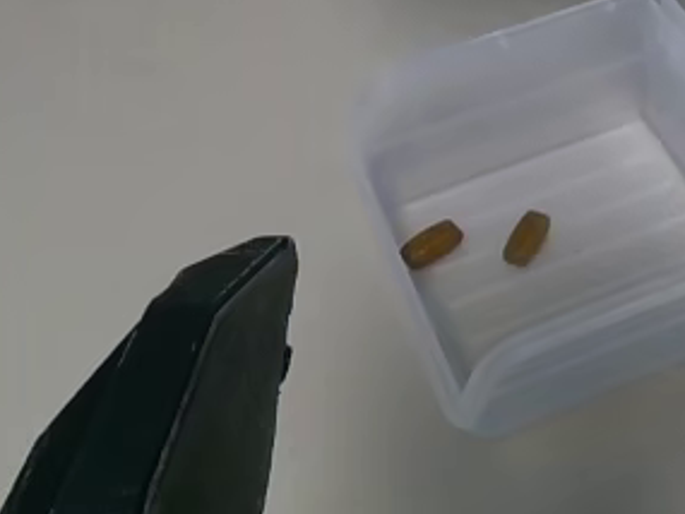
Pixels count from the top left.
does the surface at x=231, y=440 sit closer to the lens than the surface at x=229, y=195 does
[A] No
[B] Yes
[B] Yes
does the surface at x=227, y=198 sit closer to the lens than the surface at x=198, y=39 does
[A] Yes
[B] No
[A] Yes
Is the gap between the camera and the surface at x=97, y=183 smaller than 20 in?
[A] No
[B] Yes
[B] Yes
